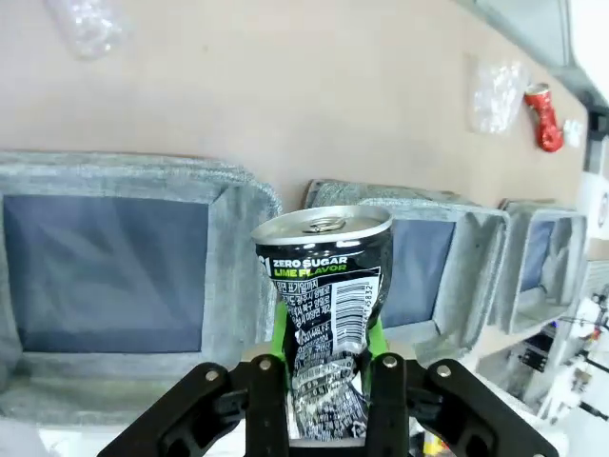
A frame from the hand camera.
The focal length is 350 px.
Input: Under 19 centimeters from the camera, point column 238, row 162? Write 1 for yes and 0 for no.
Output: 0
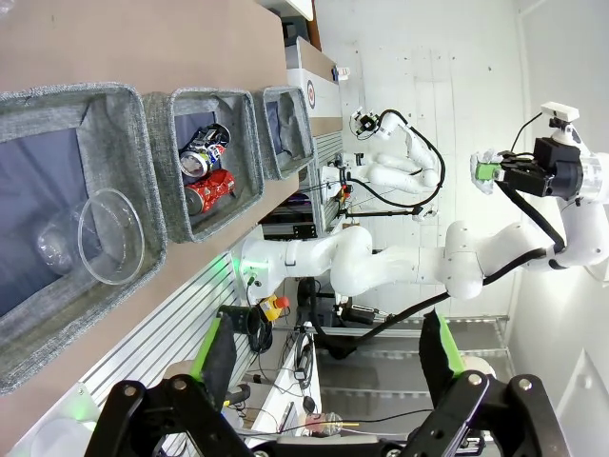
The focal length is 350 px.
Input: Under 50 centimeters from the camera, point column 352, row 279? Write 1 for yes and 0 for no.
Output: 0
